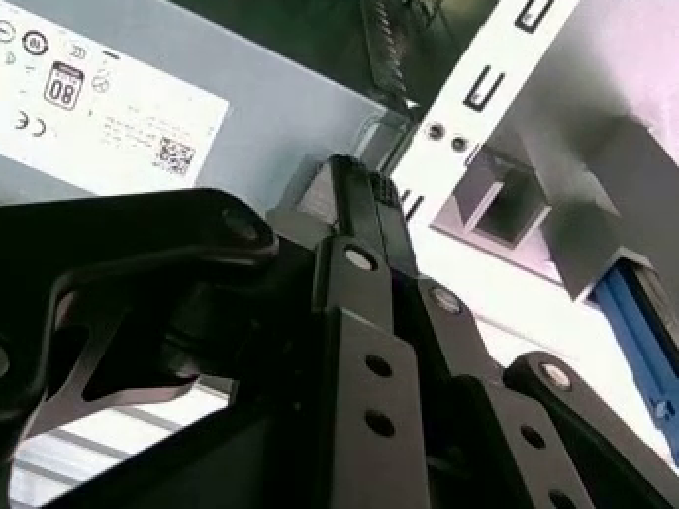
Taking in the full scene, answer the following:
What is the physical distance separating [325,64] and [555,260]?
0.233 m

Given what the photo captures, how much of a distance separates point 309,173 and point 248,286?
111 millimetres

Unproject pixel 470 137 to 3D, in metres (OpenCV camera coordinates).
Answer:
(0.033, -0.029, 0.199)

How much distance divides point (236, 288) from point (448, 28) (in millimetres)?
186

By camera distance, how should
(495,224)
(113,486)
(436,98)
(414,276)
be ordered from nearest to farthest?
(113,486)
(414,276)
(436,98)
(495,224)

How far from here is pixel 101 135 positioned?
8.36 inches

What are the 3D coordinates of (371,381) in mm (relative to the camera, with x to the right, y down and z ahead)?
(4, 15, 92)

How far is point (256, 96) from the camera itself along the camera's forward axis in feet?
0.681

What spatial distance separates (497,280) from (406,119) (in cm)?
23.6

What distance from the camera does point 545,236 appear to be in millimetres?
413

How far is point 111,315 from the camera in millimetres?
99

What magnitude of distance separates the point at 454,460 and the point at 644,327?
10.67 inches

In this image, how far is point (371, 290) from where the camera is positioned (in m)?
0.116

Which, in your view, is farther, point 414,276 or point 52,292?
point 414,276

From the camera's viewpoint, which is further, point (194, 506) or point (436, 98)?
point (436, 98)

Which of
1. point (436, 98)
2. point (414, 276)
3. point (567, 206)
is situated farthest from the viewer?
point (567, 206)

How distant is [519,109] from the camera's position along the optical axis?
37.5 centimetres

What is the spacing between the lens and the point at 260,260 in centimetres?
11.2

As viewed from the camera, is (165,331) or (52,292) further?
(165,331)

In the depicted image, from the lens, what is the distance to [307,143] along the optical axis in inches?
8.45

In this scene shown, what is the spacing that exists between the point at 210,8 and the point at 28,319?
144mm

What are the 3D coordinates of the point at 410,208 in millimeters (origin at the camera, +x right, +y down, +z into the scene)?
(19, -12, 210)

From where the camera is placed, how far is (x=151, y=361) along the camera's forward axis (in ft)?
0.365
